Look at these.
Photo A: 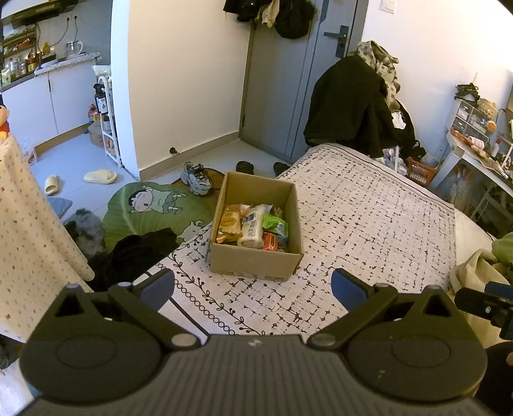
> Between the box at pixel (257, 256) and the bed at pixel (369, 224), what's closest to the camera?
box
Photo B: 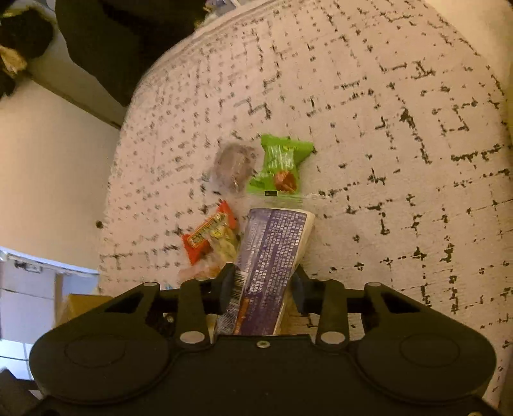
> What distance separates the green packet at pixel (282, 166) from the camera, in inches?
7.2
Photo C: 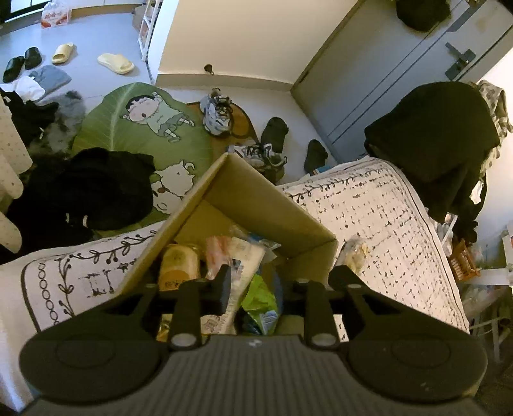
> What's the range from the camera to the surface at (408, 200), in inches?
21.1
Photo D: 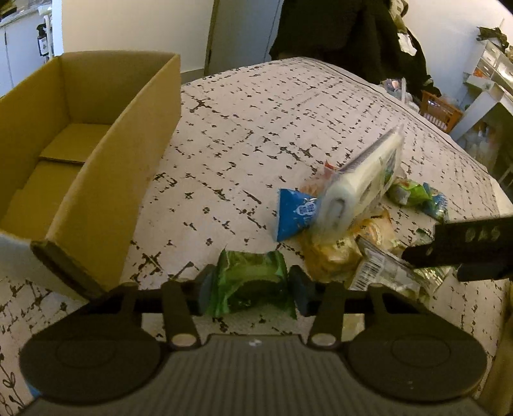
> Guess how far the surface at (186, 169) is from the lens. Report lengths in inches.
8.5
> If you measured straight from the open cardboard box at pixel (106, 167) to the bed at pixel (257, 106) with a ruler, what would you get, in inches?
10.1
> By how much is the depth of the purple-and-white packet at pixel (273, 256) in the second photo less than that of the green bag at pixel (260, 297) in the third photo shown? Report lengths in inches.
3.5
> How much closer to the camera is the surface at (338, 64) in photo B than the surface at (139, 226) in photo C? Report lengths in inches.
18.2
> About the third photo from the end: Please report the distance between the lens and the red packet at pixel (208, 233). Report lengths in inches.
8.2
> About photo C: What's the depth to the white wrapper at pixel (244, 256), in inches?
9.5
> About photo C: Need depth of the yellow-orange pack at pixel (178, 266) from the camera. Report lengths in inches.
7.8
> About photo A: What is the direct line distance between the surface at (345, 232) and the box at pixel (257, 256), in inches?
10.7
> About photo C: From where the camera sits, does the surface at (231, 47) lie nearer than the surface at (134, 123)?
nope
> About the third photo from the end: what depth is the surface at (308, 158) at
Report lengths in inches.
7.6
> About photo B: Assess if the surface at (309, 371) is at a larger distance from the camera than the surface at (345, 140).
nope
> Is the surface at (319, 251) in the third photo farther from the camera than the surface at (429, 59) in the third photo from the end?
yep
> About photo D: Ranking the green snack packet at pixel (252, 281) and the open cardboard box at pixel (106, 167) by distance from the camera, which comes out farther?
green snack packet
